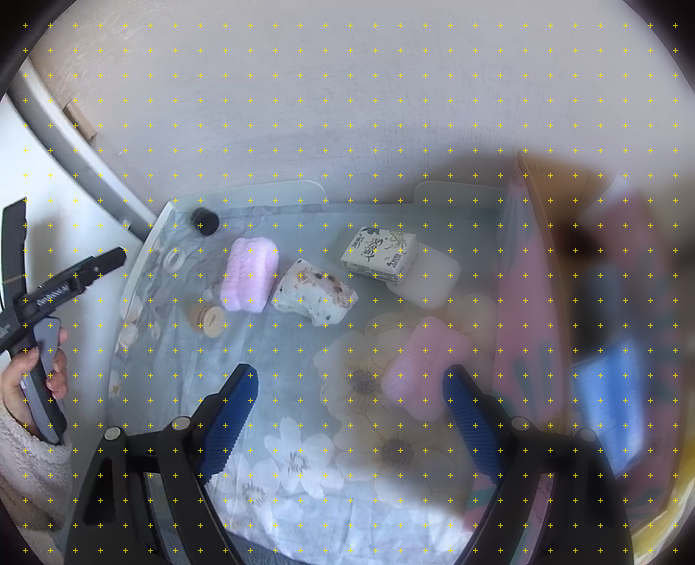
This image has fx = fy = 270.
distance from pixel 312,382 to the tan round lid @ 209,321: 12.3 centimeters
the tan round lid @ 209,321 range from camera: 24.6 centimeters
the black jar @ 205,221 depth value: 31.8 centimeters
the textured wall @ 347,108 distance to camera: 18.9 centimeters
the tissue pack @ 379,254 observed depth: 23.1 centimeters
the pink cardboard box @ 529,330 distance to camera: 14.7 centimeters
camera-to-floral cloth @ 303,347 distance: 24.1 centimeters
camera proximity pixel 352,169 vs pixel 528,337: pixel 528,337
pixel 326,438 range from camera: 20.4 centimeters
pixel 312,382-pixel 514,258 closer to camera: pixel 514,258
